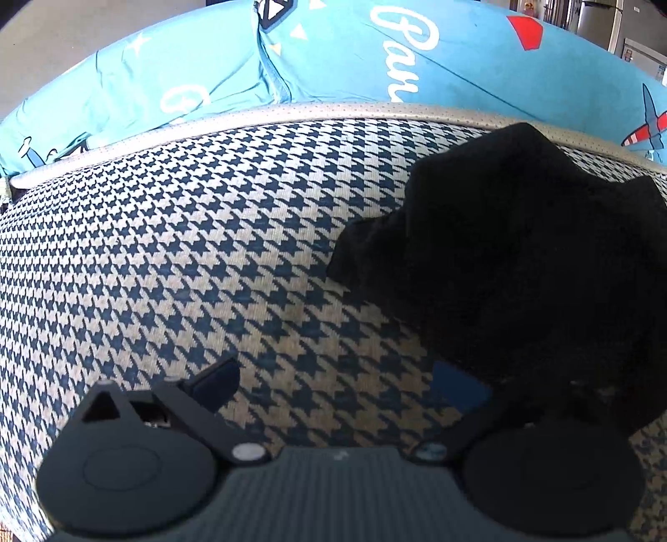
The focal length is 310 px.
Seen from the camera, of the surface at column 307, row 21 and the surface at column 183, row 359 the further one is the surface at column 307, row 21.
From the look of it, the surface at column 352, row 127 is 31.0 centimeters from the camera.
Of the surface at column 129, row 287 and the surface at column 127, row 144, the one nearer the lens is the surface at column 129, row 287.
The Euclidean distance from the surface at column 307, row 21 to the surface at column 183, row 359 measures 38.0 centimeters.
The z-distance from the camera to the surface at column 124, row 463 is 4.7 centimeters.
From the lens, the surface at column 309, row 526 is about 4.1 centimeters away.
